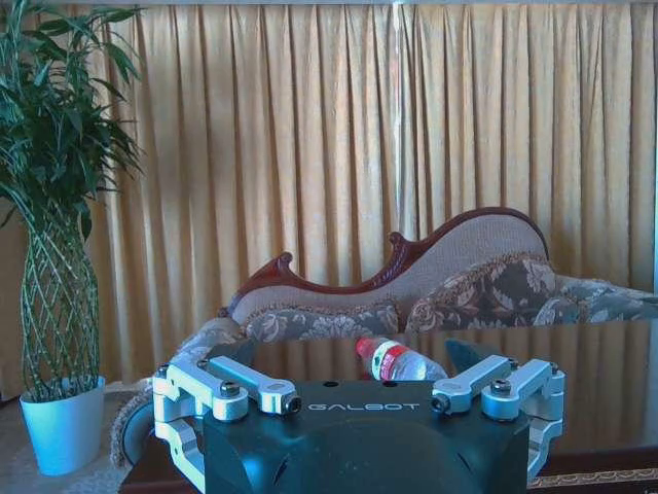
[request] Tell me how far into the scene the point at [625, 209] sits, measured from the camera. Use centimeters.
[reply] 268.0 centimeters
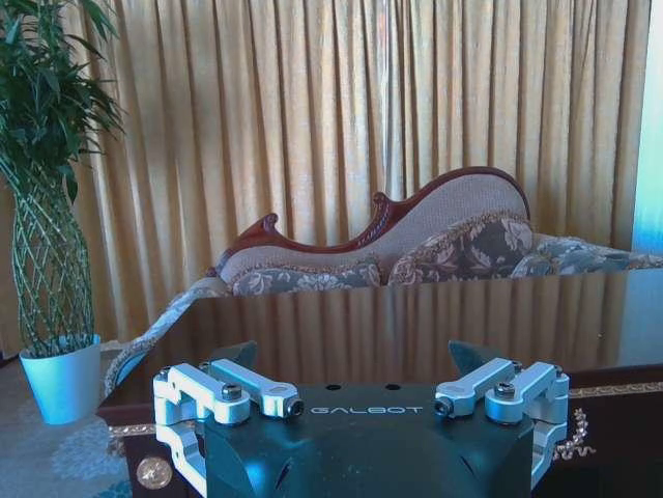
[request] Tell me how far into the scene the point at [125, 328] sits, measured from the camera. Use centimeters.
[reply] 262.5 centimeters
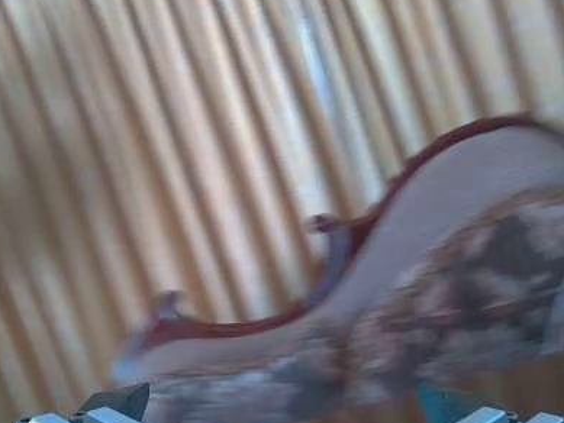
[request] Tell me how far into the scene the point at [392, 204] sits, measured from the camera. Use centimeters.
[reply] 177.1 centimeters
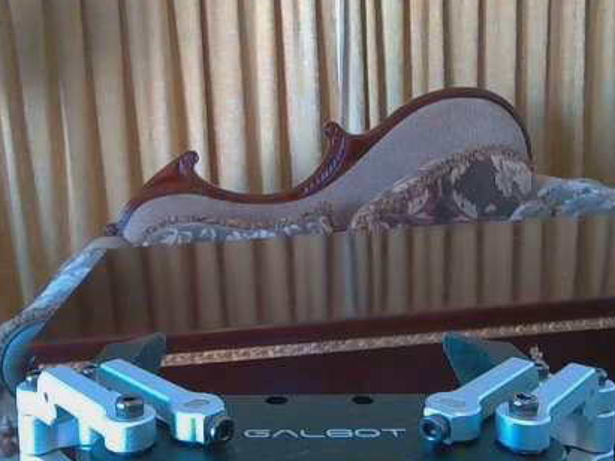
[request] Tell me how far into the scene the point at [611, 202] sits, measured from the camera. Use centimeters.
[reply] 164.7 centimeters
